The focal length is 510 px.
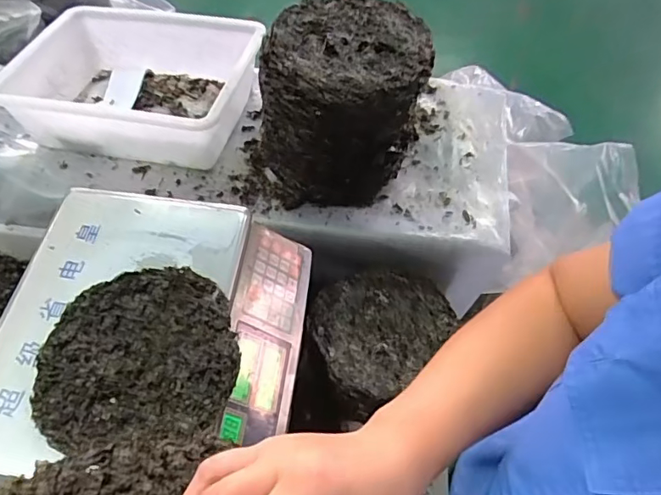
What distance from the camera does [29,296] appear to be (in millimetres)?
529

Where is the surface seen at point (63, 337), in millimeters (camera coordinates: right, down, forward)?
(-270, 91, 500)

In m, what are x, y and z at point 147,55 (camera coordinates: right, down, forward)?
(-0.344, -0.360, 0.925)

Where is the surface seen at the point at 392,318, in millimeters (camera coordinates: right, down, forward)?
(86, 100, 724)

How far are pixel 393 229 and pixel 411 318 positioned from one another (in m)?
0.129

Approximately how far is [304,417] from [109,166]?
48.3cm

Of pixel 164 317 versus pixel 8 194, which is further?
pixel 8 194

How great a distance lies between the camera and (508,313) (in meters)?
0.408

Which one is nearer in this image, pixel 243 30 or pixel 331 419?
pixel 331 419

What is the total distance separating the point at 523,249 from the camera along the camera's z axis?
3.706ft

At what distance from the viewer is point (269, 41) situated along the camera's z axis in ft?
2.045

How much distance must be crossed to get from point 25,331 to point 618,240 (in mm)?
542

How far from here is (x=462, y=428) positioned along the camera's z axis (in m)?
0.337

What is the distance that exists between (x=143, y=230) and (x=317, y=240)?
0.253m

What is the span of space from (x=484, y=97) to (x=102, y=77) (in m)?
0.694

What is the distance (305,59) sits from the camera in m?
0.607

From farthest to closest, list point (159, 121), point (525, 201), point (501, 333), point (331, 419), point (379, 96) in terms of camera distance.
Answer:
point (525, 201)
point (331, 419)
point (159, 121)
point (379, 96)
point (501, 333)

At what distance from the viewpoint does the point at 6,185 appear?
2.522 feet

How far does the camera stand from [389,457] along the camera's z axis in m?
0.292

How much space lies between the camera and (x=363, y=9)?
0.660 m

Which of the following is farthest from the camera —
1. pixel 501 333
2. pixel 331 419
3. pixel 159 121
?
pixel 331 419

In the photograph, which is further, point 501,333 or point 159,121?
point 159,121

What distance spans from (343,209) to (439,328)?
216 millimetres
